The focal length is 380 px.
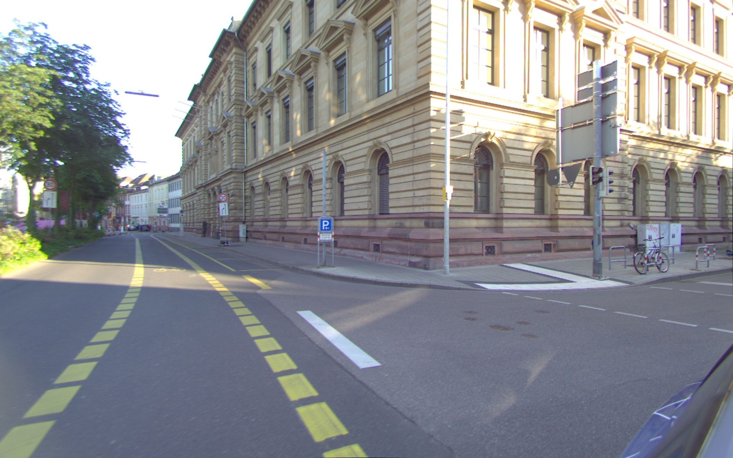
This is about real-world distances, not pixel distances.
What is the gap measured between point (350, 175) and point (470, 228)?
240 inches

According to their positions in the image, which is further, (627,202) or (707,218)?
(707,218)

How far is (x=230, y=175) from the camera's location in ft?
103

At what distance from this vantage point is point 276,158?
24448mm

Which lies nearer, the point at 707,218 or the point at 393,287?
the point at 393,287

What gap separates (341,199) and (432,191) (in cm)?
707

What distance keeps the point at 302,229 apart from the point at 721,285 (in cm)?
1669

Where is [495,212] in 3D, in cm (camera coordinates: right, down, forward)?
(499, -43, 1408)

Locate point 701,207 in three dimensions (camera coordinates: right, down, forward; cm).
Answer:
(1973, -98, 2199)

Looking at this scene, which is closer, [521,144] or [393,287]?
[393,287]

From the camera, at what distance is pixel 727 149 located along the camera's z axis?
2230 cm

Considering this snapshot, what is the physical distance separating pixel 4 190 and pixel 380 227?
3458 inches

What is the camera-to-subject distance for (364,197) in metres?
15.8

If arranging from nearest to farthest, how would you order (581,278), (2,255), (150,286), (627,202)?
(150,286)
(581,278)
(2,255)
(627,202)

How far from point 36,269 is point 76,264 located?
4.80 ft

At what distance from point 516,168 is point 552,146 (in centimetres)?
218

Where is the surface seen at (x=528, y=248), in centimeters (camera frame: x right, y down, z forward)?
(624, 85, 1419)

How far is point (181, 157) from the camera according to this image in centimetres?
6445

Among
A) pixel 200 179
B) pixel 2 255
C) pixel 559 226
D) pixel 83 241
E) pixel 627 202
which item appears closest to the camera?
pixel 2 255

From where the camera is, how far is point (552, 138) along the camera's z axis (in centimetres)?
1480

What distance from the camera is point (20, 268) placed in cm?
1209

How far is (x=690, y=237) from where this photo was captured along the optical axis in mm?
20301

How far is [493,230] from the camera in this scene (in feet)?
45.5
